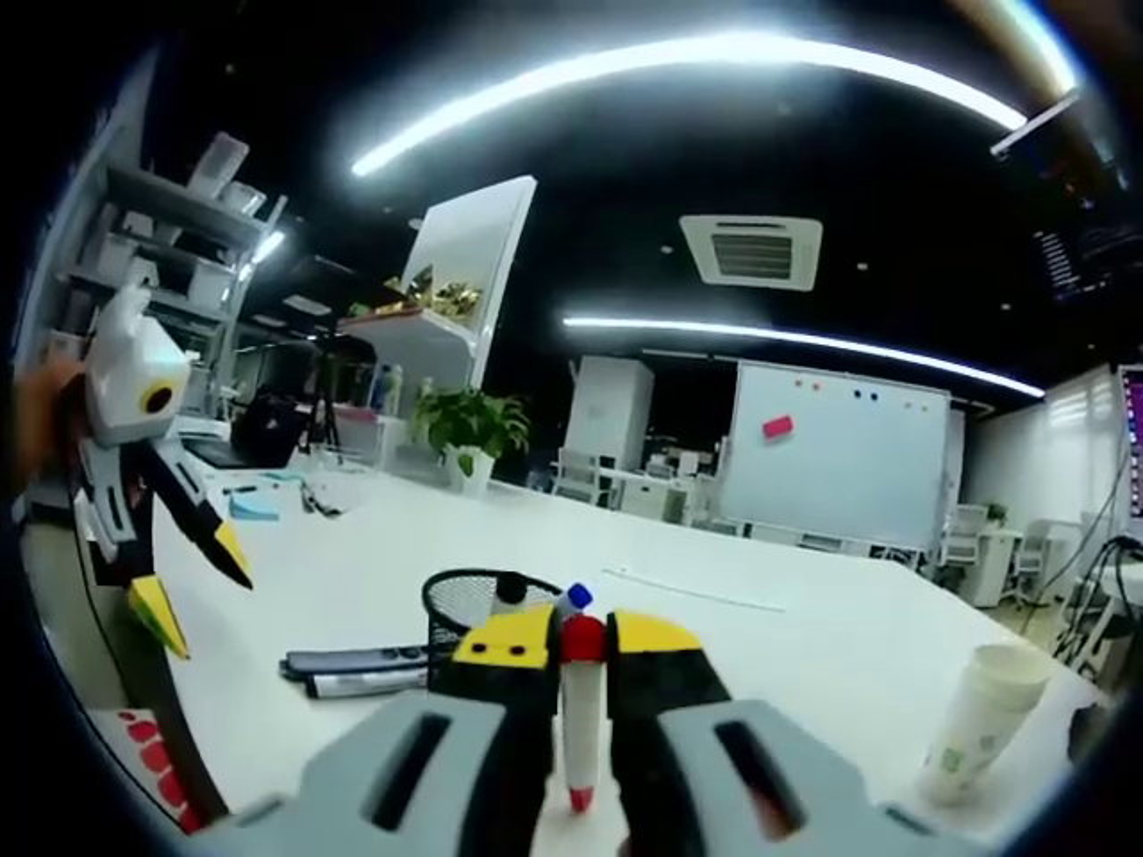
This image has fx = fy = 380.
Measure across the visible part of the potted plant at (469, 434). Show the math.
Physical span ≈ 28.8 cm
Opposite edges: (438, 452), (520, 405)
Apparent span = √((520 − 438)² + (452 − 405)²) = 95 px
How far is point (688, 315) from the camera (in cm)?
408.3
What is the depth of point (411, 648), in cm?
22.3
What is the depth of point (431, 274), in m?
1.16
